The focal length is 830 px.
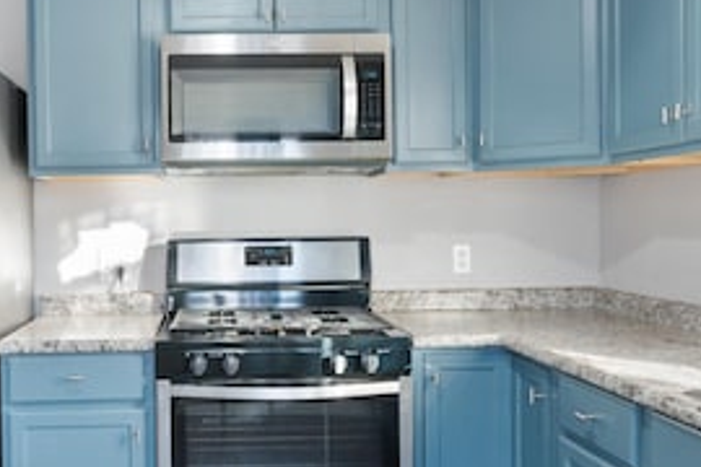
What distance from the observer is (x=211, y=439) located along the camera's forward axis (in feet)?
7.93

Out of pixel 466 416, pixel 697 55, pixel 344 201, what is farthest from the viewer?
pixel 344 201

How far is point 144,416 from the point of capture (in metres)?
2.43

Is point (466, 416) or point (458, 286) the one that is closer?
point (466, 416)

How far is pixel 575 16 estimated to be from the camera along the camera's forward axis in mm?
2774

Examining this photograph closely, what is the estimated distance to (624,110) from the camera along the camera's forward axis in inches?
103

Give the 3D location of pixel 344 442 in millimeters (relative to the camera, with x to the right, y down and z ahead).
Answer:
(-28, 625, 2479)

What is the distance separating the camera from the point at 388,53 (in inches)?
109

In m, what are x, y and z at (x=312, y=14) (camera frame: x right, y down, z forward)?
(-0.14, -0.75, 2.89)

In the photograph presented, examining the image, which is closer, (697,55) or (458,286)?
(697,55)

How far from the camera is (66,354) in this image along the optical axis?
2.40 meters

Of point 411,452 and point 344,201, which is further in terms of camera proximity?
point 344,201

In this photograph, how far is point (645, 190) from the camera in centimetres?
310

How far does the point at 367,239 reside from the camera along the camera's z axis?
124 inches

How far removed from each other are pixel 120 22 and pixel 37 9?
0.28m

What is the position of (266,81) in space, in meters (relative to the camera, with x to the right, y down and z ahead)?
(-0.28, -0.49, 2.71)

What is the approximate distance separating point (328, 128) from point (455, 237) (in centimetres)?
82

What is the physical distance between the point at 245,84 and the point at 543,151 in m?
1.00

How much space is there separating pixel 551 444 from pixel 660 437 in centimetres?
60

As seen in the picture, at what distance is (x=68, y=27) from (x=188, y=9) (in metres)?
0.41

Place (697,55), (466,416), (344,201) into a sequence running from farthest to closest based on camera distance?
(344,201) → (466,416) → (697,55)

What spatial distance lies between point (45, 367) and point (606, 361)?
155 cm

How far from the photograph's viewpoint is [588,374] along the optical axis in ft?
6.77
